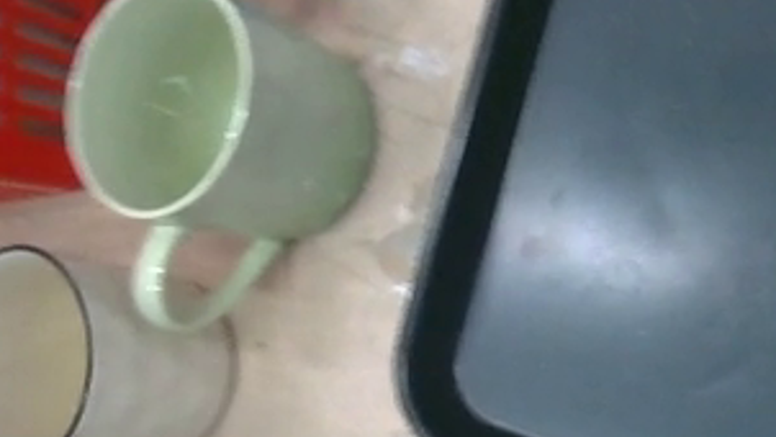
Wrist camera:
The green mug, when compared with the black tray at (687, 281) in the photo, sits on the left.
Sliding the green mug over to the black tray at (687, 281) would move it in the image in this vertical direction: down.
